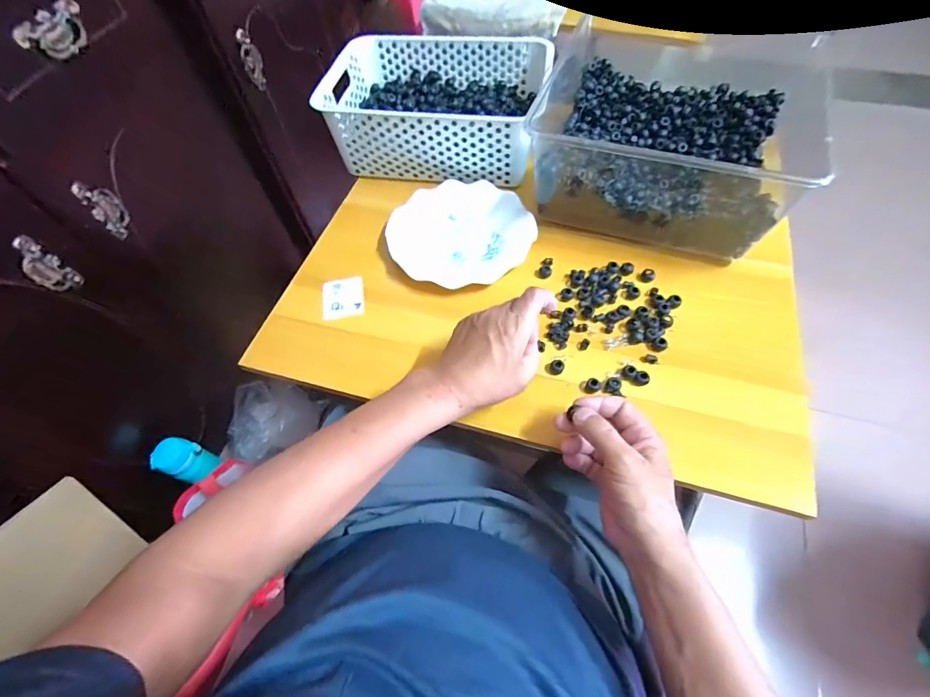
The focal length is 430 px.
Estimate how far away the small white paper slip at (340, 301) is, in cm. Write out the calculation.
Endpoints: (343, 278), (343, 318)
True span: about 5.0 cm
Apparent span = 318 - 278 = 40 px
Depth = focal length * true span / apparent span = 430 * 5.0 / 40 = 53.8 cm
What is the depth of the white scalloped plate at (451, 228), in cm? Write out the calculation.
Endpoints: (384, 234), (538, 234)
True span: about 20.5 cm
Apparent span = 538 - 384 = 154 px
Depth = focal length * true span / apparent span = 430 * 20.5 / 154 = 57.2 cm
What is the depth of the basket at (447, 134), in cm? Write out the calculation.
Endpoints: (309, 104), (523, 117)
True span: about 31.7 cm
Apparent span = sqrt((523 - 309)^2 + (117 - 104)^2) = 214 px
Depth = focal length * true span / apparent span = 430 * 31.7 / 214 = 63.7 cm
